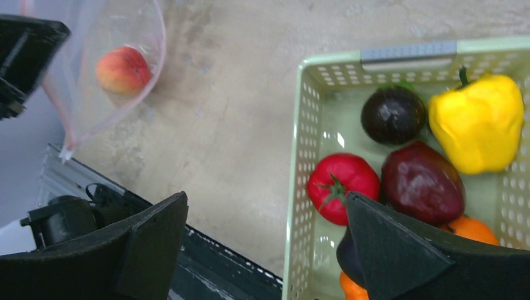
Is the Euclidean distance from the gripper fingertips to the pale green basket located at (341, 77) greater than 17 in? Return a boolean.
Answer: false
The dark round fruit located at (394, 110) right or left of gripper?
Answer: right
Imagine the robot picked up the peach and placed it at the dark round fruit located at (394, 110). Would it have moved the object closer to the camera or farther from the camera?
Answer: closer
